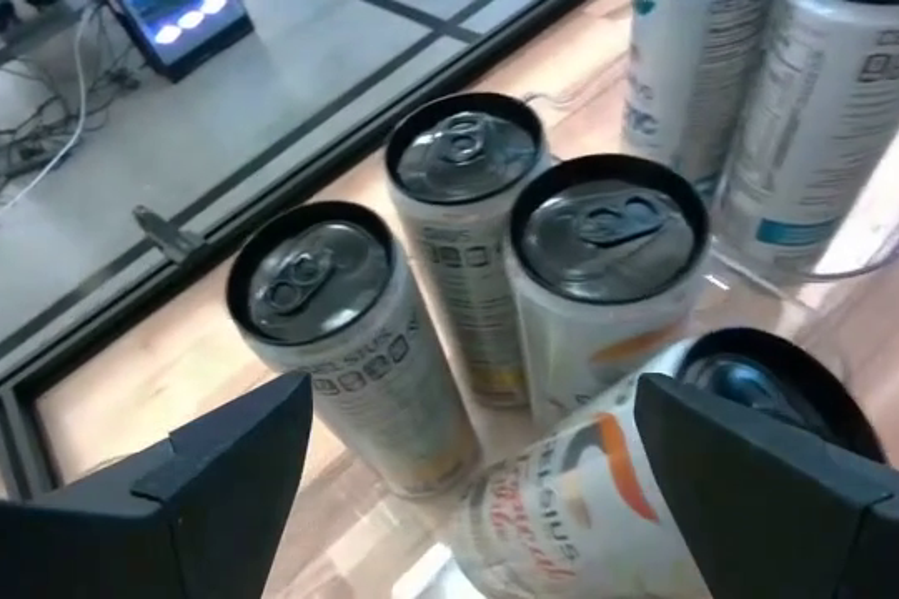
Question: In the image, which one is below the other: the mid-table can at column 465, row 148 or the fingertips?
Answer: The fingertips.

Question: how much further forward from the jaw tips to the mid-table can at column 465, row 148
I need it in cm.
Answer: Approximately 9.4 cm.

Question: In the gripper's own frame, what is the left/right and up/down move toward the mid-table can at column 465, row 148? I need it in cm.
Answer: Right 0.3 cm, up 4.3 cm.

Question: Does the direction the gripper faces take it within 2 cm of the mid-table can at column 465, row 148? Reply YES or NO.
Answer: NO

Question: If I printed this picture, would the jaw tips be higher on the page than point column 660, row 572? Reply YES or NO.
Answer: YES.

